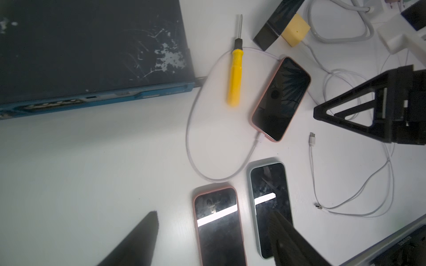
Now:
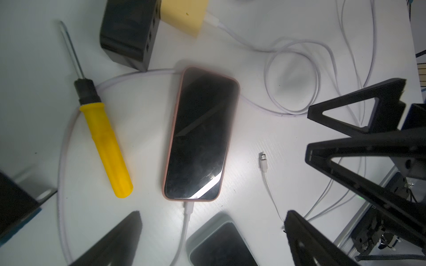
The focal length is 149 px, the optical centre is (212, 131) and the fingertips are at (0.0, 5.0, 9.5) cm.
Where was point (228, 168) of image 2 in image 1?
[289, 129]
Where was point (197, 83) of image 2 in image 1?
[288, 68]
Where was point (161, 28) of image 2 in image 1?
[278, 36]
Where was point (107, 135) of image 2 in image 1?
[239, 67]
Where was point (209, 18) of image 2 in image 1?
[304, 39]
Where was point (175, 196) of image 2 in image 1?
[256, 124]
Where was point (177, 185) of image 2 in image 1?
[259, 118]
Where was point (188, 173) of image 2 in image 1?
[268, 114]
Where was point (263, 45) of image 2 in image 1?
[327, 67]
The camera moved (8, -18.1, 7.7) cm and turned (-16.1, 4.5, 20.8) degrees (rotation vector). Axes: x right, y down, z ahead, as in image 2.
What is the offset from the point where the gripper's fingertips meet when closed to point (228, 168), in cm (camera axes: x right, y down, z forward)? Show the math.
Match in image 1: (289, 129)
Lens distortion: small
With the camera's turn undone = (289, 129) rotated by (16.1, -4.5, -20.8) degrees = (266, 61)
Disparity in y = 61 - 168 = -107 px
Pixels from centre = 61 - 131 = -70 px
Depth = (focal length × move down - pixels from centre × move ahead) / disparity = (149 × (-18.1) - (-70) × 7.7) / (-107) = (-2696.9 - (-539)) / (-107) = -2157.9 / (-107) = 20.2 cm
Right of the camera ≈ 2.2 cm
Down from the camera ≈ 4.7 cm
From the fingertips = (right, down, depth) - fingertips = (2.2, 4.7, 20.2) - (0.0, 5.0, 9.5) = (2.2, -0.3, 10.7) cm
Between the fingers? no
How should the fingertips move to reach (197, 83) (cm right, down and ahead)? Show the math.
Match in image 1: (288, 68)
Lens distortion: small
With the camera's turn undone = (288, 68) rotated by (16.1, -4.5, -20.8) degrees = (248, -13)
Disparity in y = -13 - 83 = -96 px
Pixels from centre = -13 - 131 = -144 px
Depth = (focal length × move down - pixels from centre × move ahead) / disparity = (149 × (-18.1) - (-144) × 7.7) / (-96) = (-2696.9 - (-1108.8)) / (-96) = -1588.1 / (-96) = 16.5 cm
Right of the camera ≈ -1.7 cm
Down from the camera ≈ -5.0 cm
From the fingertips = (right, down, depth) - fingertips = (-1.7, -5.0, 16.5) - (0.0, 5.0, 9.5) = (-1.7, -10.0, 7.0) cm
Between the fingers? no
